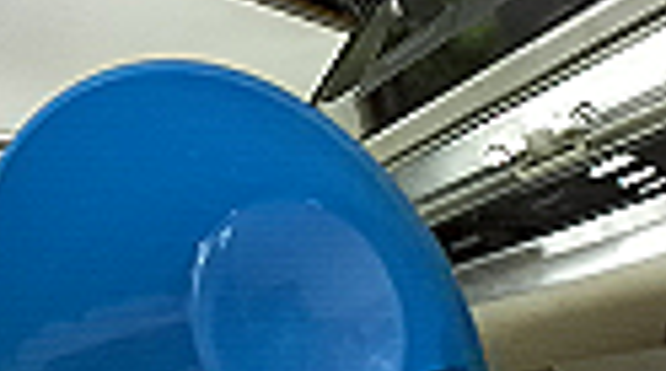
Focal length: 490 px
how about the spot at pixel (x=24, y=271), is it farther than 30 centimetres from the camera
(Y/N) N.
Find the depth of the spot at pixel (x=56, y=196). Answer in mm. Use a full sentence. The spot at pixel (x=56, y=196) lies at roughly 168 millimetres from the camera.
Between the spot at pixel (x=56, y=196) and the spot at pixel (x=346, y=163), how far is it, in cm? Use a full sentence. The distance from the spot at pixel (x=346, y=163) to the spot at pixel (x=56, y=196) is 10.7 centimetres.
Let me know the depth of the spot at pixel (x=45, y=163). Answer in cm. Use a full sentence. From the lens, the spot at pixel (x=45, y=163) is about 15.8 centimetres away.
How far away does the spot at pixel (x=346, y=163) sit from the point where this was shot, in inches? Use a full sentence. The camera sees the spot at pixel (x=346, y=163) at a depth of 4.6 inches.
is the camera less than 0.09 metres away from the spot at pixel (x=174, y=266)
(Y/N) N.
